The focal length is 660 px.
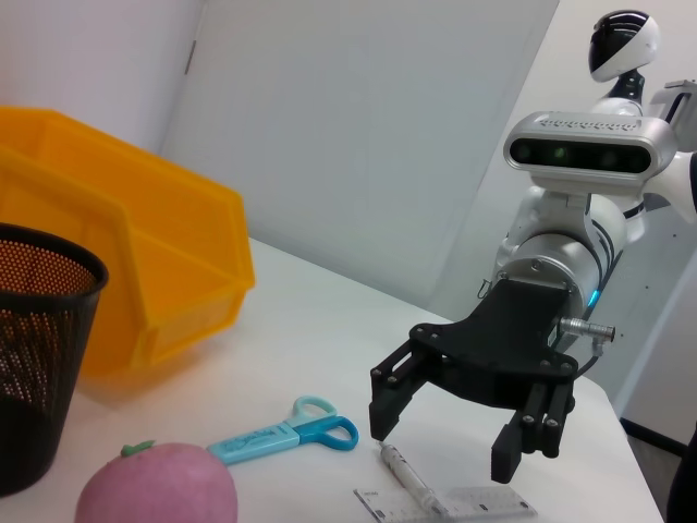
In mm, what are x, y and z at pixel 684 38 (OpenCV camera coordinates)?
(1189, -782, 2318)

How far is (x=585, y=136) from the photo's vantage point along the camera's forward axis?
1.236 ft

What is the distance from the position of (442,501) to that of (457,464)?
0.184 ft

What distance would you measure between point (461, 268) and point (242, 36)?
1886 mm

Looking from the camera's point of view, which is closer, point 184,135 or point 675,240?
point 184,135

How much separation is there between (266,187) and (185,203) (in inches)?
14.09

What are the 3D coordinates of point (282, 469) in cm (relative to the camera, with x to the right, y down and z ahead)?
(-3.6, 12.5, 40.6)

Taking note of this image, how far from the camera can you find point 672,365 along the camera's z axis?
2.643 m

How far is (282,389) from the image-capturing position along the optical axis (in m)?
0.500

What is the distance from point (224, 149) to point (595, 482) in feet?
1.908

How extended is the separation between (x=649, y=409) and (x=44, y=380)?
2.814 m

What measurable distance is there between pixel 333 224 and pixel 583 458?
0.416 meters

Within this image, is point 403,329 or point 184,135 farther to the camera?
point 184,135

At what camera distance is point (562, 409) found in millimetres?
324

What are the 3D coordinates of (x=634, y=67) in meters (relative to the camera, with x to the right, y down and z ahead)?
(0.821, -0.553, 1.879)

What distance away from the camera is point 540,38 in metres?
0.759

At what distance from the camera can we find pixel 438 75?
79.1 cm

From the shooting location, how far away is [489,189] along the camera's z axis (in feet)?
8.267

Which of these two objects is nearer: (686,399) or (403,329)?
(403,329)

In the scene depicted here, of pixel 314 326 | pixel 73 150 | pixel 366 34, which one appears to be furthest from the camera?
pixel 366 34

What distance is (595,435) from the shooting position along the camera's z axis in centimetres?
63.3

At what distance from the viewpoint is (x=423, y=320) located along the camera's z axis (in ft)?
2.539

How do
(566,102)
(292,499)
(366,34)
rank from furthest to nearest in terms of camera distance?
(566,102) > (366,34) > (292,499)
